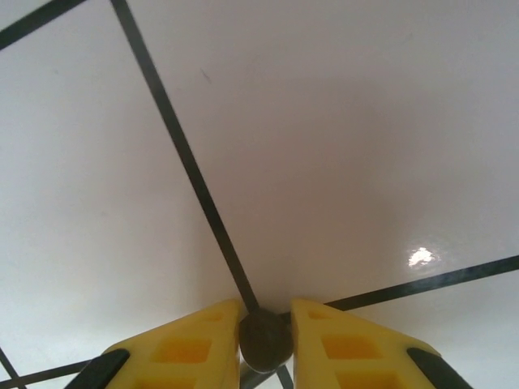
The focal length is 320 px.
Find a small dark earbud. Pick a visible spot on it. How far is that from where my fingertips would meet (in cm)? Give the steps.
Where the fingertips would meet: pixel (266, 315), depth ~ 9.3 cm
Small dark earbud: pixel (267, 341), depth ~ 9.0 cm
Ahead = object depth - fingertip depth = 9.0 - 9.3 = -0.3 cm
Right of the fingertips ~ 0.0 cm
Down from the fingertips ~ 0.6 cm
Straight-line distance = sqrt(ahead**2 + right**2 + down**2) = sqrt((-0.3)**2 + 0.0**2 + 0.6**2) = 0.7 cm
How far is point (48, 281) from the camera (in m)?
0.104
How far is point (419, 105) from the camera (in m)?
0.072
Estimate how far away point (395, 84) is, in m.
0.072
